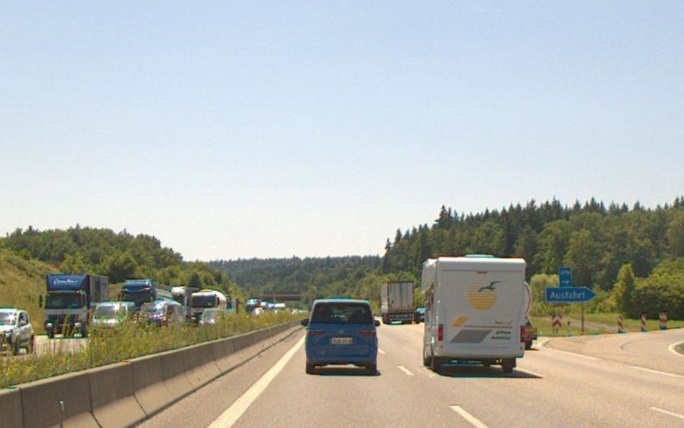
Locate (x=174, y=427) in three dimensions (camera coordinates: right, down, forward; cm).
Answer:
(-223, 271, 1801)

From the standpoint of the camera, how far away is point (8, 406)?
11.9m

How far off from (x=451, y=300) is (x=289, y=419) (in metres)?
14.9

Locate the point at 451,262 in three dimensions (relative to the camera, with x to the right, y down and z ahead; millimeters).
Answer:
(2781, 1162, 34485)

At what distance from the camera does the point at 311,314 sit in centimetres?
3360

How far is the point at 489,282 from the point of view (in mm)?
34455

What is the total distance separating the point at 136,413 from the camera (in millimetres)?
18666

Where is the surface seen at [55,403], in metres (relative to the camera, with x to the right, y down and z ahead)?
(-2.92, 1.84, 13.81)

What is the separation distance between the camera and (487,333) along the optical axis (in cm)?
3432

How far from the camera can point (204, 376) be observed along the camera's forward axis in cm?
2898

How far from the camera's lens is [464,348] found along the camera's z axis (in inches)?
1345

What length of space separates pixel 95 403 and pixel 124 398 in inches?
86.6

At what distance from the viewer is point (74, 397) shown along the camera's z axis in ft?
48.9

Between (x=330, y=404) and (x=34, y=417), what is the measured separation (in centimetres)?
1051

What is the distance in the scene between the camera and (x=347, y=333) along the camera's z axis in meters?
33.6
